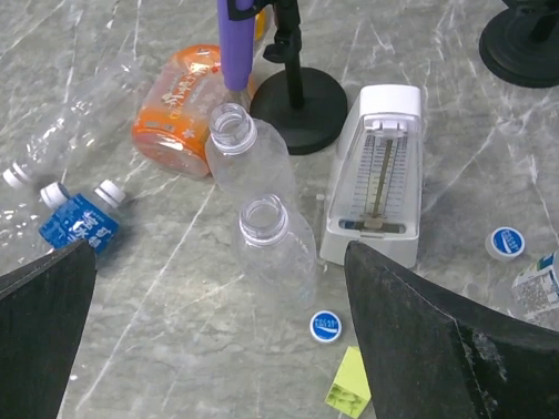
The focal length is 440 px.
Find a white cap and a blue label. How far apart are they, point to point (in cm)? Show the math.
White cap: pixel (54, 194), depth ≈ 50.1 cm
Blue label: pixel (77, 220), depth ≈ 47.0 cm
Offset in the image plane ≈ 4.6 cm
Depth offset = 50.1 - 47.0 = 3.1 cm
Total distance = √(offset in the image plane² + depth offset²) = √(4.6² + 3.1²) = 5.5 cm
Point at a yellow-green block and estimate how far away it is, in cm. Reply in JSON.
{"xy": [348, 395], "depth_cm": 39.2}
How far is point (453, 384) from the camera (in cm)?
7.2
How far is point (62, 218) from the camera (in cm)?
47.9
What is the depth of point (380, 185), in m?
0.330
